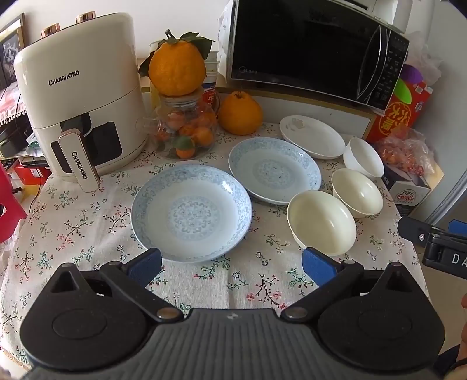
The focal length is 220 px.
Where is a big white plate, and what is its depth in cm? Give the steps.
Pixel: (193, 212)
Endpoints: (131, 211), (252, 215)
Size in pixels = sqrt((252 - 131)**2 + (215 - 211)**2) = 121 px
Actual size ~ 17.7 cm
Distance = focal length * actual size / size in pixels = 220 * 17.7 / 121 = 32.2 cm
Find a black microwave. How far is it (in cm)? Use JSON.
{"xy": [325, 46], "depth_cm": 36.8}
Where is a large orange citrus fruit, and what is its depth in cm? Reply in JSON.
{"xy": [177, 69], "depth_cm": 27.8}
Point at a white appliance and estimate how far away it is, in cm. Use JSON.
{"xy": [78, 79], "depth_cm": 22.2}
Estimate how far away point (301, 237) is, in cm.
32.0
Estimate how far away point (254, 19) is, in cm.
32.6
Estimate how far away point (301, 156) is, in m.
0.428
